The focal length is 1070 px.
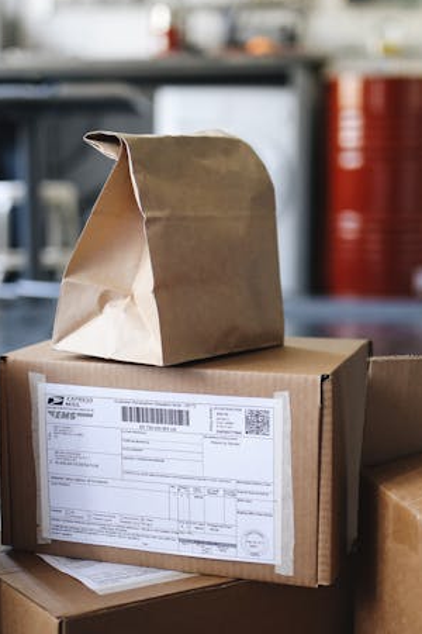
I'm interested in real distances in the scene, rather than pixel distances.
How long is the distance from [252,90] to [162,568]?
13.8 feet

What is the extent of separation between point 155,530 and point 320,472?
8.0 inches

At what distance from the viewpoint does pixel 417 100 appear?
204 inches

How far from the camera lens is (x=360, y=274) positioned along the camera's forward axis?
527 centimetres

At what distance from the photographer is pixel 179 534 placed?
3.83 feet

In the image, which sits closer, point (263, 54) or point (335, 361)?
point (335, 361)

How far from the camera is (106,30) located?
19.7 ft

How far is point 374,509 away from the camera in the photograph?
1163 millimetres

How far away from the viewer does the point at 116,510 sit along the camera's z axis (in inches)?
46.8

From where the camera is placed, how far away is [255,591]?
117 centimetres

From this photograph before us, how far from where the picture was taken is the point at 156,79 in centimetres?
532

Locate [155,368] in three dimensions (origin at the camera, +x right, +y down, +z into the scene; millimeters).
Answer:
(-60, 56, 1155)

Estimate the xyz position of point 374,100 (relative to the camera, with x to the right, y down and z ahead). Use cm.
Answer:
(78, -103, 516)

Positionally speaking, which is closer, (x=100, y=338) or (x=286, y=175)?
(x=100, y=338)

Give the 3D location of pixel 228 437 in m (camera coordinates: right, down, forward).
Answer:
(0.02, 0.13, 1.13)

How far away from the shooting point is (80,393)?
118 centimetres

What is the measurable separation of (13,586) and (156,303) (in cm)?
34

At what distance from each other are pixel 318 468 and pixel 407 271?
168 inches

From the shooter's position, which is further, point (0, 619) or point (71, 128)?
point (71, 128)

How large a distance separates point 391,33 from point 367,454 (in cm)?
502

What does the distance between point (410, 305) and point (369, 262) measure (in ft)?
1.12
